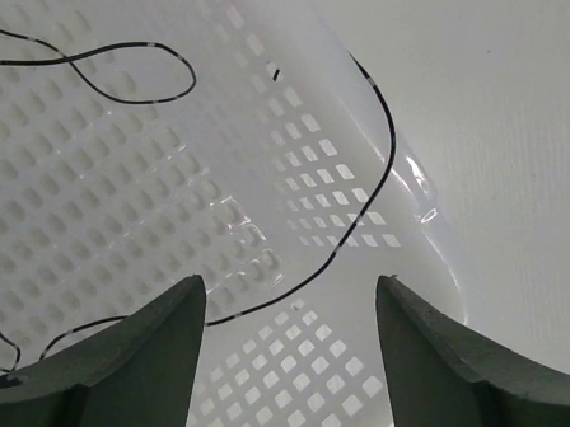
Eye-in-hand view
The camera is separated from the spot at 84,162 by 230 mm.
The spot at 197,215 appears at a camera distance of 245 mm.
Between the spot at 532,328 and the spot at 65,352, the greater distance from the camera belongs to the spot at 532,328.
